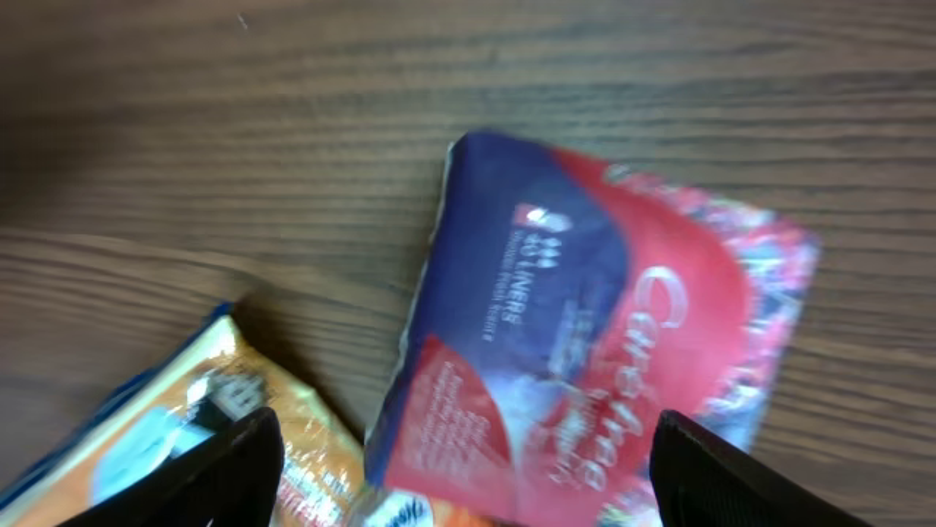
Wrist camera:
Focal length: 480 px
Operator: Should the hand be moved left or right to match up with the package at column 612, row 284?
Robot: Right
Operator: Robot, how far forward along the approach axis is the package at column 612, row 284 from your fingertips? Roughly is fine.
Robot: Around 0.06 m
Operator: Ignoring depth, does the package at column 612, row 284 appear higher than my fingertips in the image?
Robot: Yes
